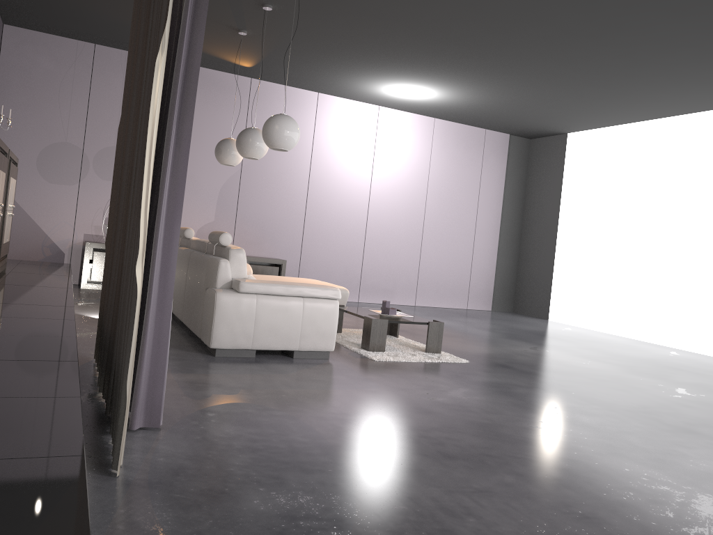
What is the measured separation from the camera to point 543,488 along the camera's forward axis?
240 centimetres

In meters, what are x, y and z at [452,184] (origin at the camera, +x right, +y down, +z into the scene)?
(1.56, -0.84, 9.98)

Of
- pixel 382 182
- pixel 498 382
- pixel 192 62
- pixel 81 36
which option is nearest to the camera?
pixel 192 62

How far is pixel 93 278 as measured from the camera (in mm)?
7360

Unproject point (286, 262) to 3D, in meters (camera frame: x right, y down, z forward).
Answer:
(-1.00, 0.37, 8.83)

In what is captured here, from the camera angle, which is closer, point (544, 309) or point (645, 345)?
point (645, 345)

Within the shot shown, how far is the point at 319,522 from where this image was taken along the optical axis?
191 centimetres

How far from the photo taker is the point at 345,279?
923 centimetres

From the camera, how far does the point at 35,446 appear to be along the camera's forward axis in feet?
4.87

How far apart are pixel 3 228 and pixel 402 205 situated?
563cm

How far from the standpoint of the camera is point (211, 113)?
8.30m

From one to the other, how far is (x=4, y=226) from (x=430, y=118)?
6.30 metres

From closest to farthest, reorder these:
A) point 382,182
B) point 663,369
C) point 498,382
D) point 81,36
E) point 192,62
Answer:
point 192,62, point 498,382, point 663,369, point 81,36, point 382,182

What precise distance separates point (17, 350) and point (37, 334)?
40 centimetres

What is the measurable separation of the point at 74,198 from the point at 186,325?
11.9 feet

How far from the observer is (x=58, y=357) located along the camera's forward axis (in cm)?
243

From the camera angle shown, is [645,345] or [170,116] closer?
[170,116]

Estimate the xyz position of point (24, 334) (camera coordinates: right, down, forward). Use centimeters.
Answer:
(-151, 44, 280)

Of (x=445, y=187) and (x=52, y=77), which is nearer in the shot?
(x=52, y=77)

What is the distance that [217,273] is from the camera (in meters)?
4.36

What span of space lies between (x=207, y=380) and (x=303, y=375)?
0.65m

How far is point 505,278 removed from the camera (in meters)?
10.5

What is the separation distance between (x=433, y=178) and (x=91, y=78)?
16.8 ft
